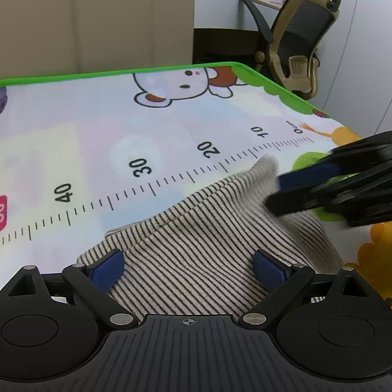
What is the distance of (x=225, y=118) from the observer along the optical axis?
359 millimetres

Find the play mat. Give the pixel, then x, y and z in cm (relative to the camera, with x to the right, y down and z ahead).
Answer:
(65, 136), at (-18.3, -8.6, 27.2)

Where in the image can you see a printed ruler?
(157, 187)

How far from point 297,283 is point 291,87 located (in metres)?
0.968

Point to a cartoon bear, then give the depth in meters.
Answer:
[181,84], 0.405 meters

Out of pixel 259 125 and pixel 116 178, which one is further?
pixel 259 125

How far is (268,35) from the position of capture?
2.063 ft

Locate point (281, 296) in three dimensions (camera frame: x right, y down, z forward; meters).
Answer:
(0.031, 0.036, 0.071)

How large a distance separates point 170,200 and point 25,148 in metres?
0.220

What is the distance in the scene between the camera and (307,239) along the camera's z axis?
0.163 metres

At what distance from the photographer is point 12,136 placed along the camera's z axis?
0.234m

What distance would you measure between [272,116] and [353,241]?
27.3cm

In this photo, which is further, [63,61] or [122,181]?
[63,61]

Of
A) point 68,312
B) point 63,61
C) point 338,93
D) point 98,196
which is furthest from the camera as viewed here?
point 338,93

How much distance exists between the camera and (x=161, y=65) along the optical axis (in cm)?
46.2

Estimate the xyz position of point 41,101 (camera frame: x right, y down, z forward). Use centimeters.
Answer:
(-24.1, -15.1, 26.8)

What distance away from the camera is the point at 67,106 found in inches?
11.51

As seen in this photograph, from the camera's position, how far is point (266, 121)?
37.2 cm

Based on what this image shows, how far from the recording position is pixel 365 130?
920mm

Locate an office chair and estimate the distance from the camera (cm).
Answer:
(298, 38), 76.1 cm

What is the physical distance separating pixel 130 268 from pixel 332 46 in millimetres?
1382
